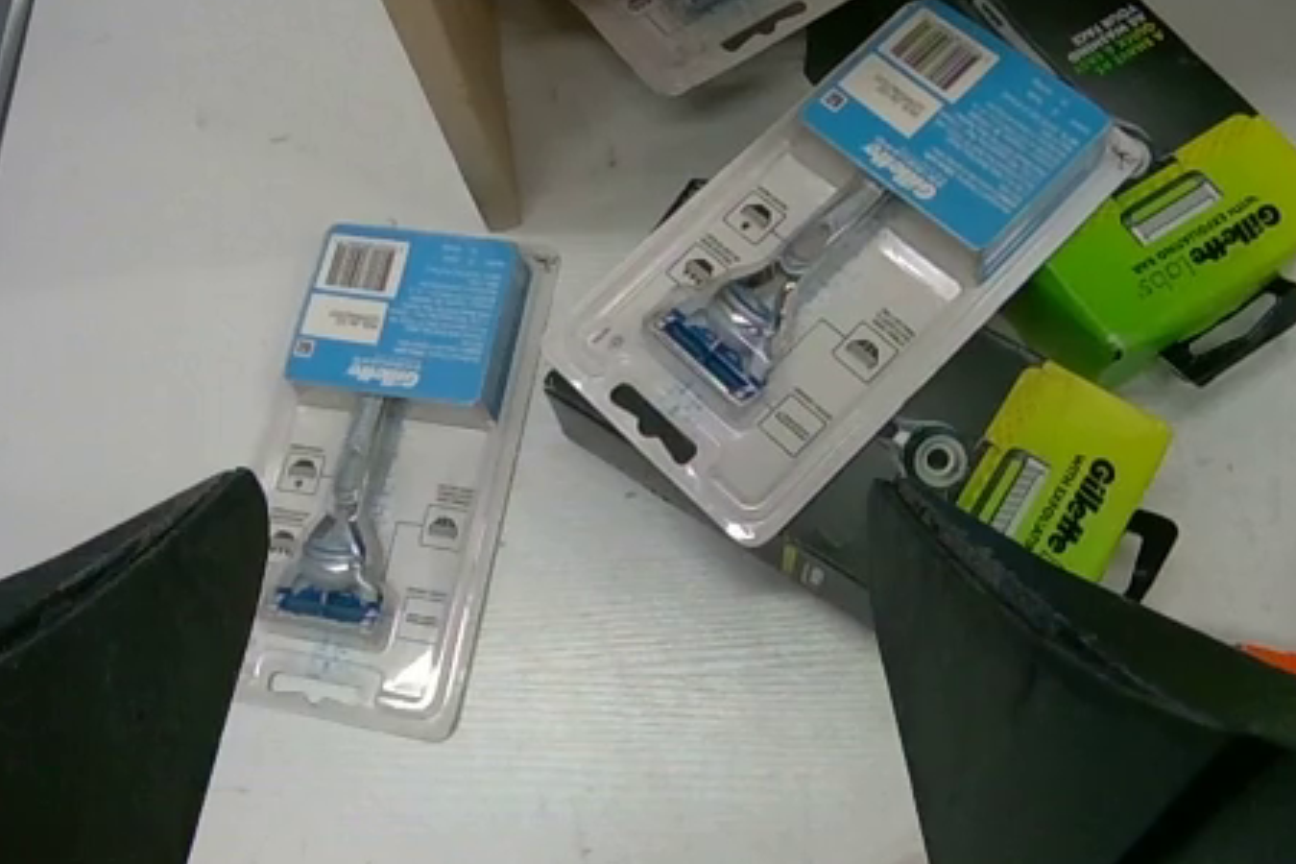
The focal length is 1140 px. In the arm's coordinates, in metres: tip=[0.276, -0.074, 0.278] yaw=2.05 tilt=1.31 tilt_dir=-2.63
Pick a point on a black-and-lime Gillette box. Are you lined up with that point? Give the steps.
Black-and-lime Gillette box: at (1179, 257)
Where the gripper would land if it went straight down: (689, 727)
Gap right in the picture ≈ 0.170 m
Gap up in the picture ≈ 0.144 m
Picture right, in the arm's axes = (cos(yaw), sin(yaw)) = (cos(2.05), sin(2.05)) = (-0.461, 0.887)
Picture up, in the arm's axes = (-sin(yaw), cos(yaw)) = (-0.887, -0.461)
Move = gap right × picture right + gap up × picture up = 0.170 × (-0.461, 0.887) + 0.144 × (-0.887, -0.461) = (-0.206, 0.084) m
New position = tip + move = (0.276, -0.074) + (-0.206, 0.084) = (0.070, 0.010) m
Length of the move = √((-0.206)² + 0.084²) = 0.222 m
Lined up (within 0.02 m)? 0.222 ≥ 0.02, so no
